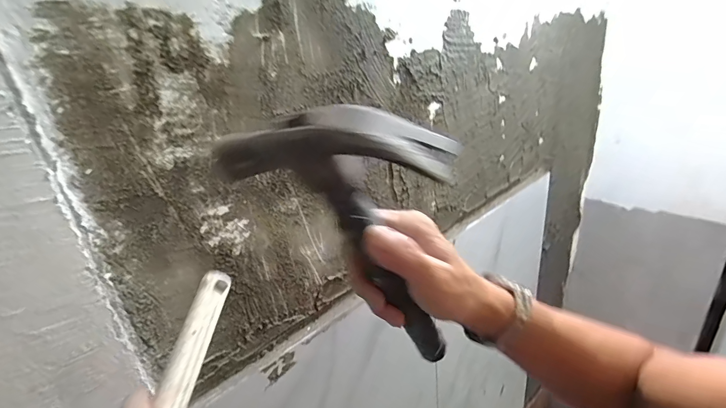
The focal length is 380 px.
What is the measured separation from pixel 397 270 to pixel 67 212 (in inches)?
9.51

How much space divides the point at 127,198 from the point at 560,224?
105.7 cm

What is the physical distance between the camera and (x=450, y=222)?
0.645 m

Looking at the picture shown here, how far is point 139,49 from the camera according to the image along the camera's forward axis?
0.955ft

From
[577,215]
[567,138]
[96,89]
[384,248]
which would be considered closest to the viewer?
[384,248]

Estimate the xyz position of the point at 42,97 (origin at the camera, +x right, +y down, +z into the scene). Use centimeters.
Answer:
(-21.7, -7.2, 26.0)

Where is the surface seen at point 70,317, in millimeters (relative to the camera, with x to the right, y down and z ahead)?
(-223, 87, 294)

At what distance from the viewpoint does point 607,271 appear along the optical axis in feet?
3.518

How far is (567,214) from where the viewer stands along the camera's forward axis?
3.429ft

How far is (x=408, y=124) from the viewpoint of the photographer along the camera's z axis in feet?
0.696

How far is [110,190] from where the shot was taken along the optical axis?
0.302 metres

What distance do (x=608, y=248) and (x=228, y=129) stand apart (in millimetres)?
1050

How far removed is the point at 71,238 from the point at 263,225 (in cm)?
16.6

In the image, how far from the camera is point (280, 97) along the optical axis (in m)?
0.381

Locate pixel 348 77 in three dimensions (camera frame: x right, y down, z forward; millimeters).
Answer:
(-16, -142, 430)

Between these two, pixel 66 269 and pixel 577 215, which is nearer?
pixel 66 269

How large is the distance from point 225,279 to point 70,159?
0.463 ft

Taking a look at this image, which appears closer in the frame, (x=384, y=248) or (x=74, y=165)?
(x=384, y=248)

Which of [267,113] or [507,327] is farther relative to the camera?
[267,113]

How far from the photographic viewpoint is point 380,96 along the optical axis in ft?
1.544

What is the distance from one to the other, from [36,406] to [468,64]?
606 mm

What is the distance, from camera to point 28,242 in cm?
26.5

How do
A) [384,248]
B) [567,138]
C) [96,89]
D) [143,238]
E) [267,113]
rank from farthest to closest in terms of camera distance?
[567,138], [267,113], [143,238], [96,89], [384,248]
